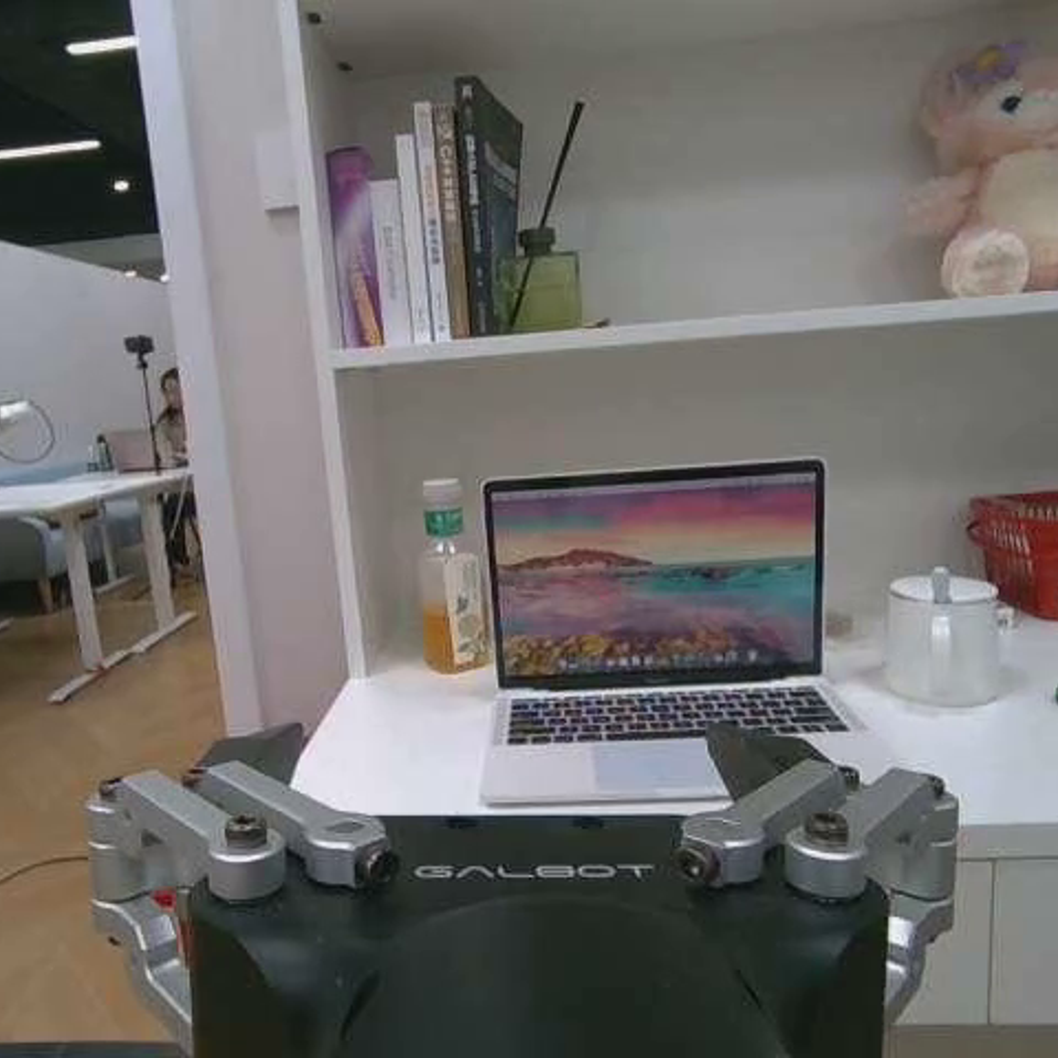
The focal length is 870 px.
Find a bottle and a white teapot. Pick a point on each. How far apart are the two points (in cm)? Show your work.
Bottle: at (455, 576), depth ≈ 90.6 cm
White teapot: at (946, 640), depth ≈ 72.3 cm
Offset in the image plane ≈ 41.6 cm
Depth offset = 90.6 - 72.3 = 18.3 cm
Total distance = √(offset in the image plane² + depth offset²) = √(41.6² + 18.3²) = 45.4 cm
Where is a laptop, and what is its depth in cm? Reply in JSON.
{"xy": [657, 627], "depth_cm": 79.9}
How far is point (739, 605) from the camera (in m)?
0.79
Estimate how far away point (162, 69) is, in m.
1.06
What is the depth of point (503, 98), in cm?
103.0
